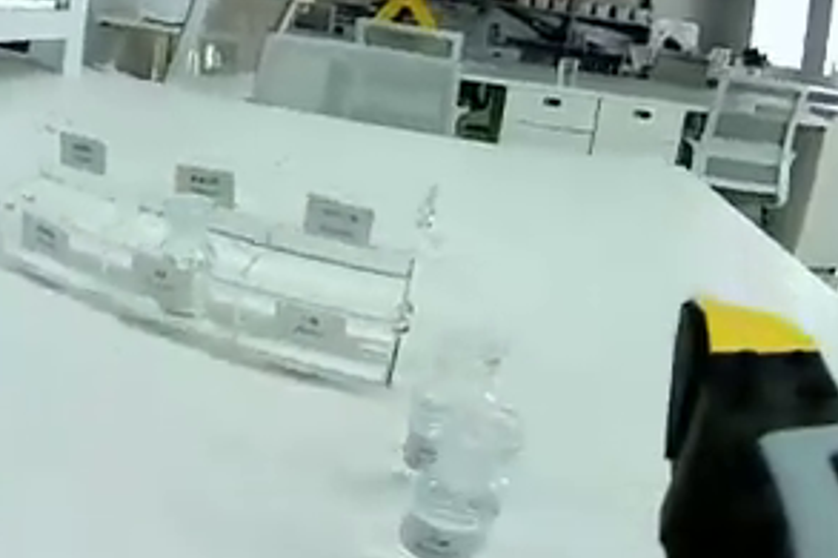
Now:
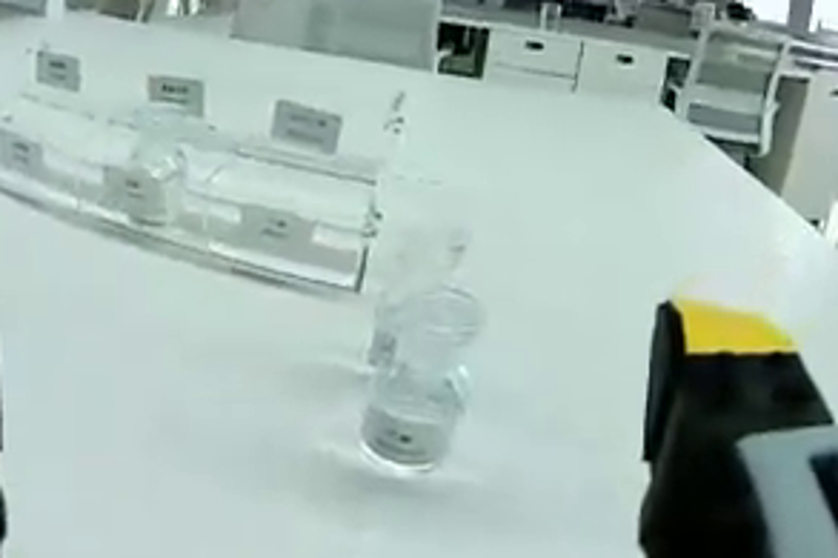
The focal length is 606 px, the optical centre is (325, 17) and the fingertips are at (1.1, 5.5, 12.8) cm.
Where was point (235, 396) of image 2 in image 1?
[272, 497]
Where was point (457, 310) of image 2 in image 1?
[498, 424]
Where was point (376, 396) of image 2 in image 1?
[416, 502]
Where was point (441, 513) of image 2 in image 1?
out of view
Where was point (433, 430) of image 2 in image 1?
[471, 535]
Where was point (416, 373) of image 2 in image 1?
[456, 480]
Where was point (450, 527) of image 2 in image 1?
out of view
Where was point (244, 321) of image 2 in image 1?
[276, 418]
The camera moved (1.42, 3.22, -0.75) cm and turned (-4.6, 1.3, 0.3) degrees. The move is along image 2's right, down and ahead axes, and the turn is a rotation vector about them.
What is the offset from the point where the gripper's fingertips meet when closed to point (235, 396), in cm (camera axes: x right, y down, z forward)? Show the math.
Same point in image 1: (272, 497)
Lens distortion: too large to triangulate
Estimated depth ≈ 26.5 cm
Right of the camera ≈ -4.6 cm
Down from the camera ≈ 19.5 cm
Offset = (right, down, depth) - fingertips = (-4.6, 19.5, 26.5) - (1.1, 5.5, 12.8) = (-5.7, 14.0, 13.7) cm
Would the fingertips close on that exact spot? no
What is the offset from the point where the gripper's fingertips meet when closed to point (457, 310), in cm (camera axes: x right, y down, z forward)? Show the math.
Same point in image 1: (498, 424)
Lens distortion: too large to triangulate
Estimated depth ≈ 22.8 cm
Right of the camera ≈ 5.5 cm
Down from the camera ≈ 12.3 cm
Offset = (right, down, depth) - fingertips = (5.5, 12.3, 22.8) - (1.1, 5.5, 12.8) = (4.4, 6.8, 10.0) cm
Would the fingertips close on that exact spot? no
